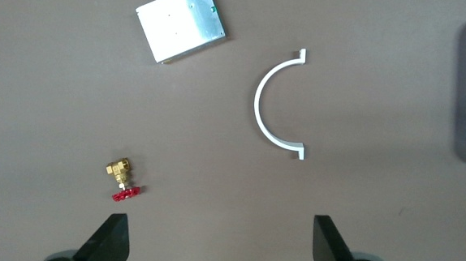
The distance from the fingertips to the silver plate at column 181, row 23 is 45 cm.
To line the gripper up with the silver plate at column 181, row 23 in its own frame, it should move 9 cm to the left and 18 cm up.
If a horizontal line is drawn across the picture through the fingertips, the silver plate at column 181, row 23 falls above it.
